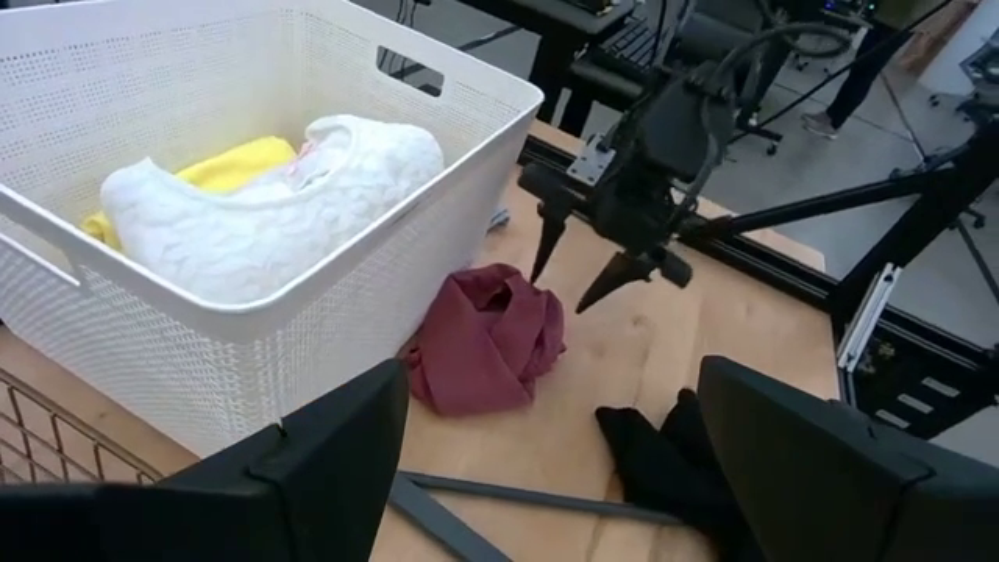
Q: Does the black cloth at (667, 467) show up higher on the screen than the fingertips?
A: No.
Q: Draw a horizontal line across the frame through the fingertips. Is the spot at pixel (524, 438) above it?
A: No.
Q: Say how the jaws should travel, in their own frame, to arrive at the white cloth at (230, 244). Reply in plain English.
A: Go 21cm left, 4cm down and 26cm forward.
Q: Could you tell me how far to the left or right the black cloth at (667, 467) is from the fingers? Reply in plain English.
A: For the black cloth at (667, 467): 13cm right.
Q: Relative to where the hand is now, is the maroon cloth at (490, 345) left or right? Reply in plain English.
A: That's left.
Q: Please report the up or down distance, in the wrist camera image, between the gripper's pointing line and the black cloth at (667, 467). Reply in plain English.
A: Looks like 24cm down.
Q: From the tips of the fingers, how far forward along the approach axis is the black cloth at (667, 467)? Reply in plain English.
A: Roughly 26cm.
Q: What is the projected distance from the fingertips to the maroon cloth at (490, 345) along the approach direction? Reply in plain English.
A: 32cm more.
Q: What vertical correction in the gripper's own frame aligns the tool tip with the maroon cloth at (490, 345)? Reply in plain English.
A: It's 16cm down.
